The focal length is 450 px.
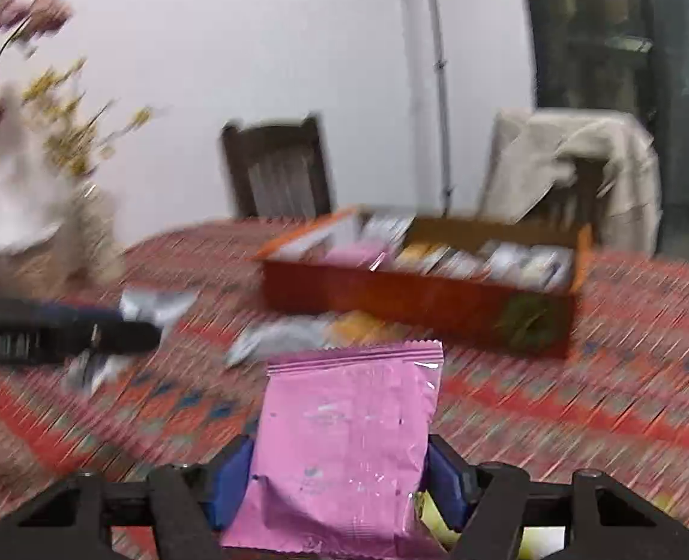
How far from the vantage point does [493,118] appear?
1761 millimetres

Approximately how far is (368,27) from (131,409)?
5.375 feet

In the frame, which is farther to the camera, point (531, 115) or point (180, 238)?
point (531, 115)

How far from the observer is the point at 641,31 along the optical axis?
1.48 metres

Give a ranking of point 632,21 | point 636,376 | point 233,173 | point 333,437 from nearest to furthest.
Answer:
point 333,437, point 636,376, point 233,173, point 632,21

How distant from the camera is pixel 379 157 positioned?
1.68 m

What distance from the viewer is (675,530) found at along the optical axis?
0.170ft

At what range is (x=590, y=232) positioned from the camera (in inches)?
46.46

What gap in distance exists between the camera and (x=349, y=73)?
4.783 ft

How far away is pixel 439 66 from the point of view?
1711 mm

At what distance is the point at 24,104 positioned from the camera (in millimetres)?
595

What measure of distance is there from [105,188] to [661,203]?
2.25m

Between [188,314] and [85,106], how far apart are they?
54.5cm

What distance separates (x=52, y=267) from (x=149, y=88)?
1.525 ft

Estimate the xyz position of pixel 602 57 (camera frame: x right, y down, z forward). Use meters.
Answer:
(1.168, -1.065, 1.618)

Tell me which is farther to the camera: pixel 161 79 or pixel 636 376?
pixel 161 79

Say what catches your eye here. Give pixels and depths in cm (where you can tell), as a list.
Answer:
- pink snack packet (349, 434): 12.3 cm
- red cardboard box (415, 295): 39.0 cm
- yellow-green packet (433, 517)

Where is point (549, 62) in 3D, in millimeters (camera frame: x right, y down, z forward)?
(900, -999, 1676)
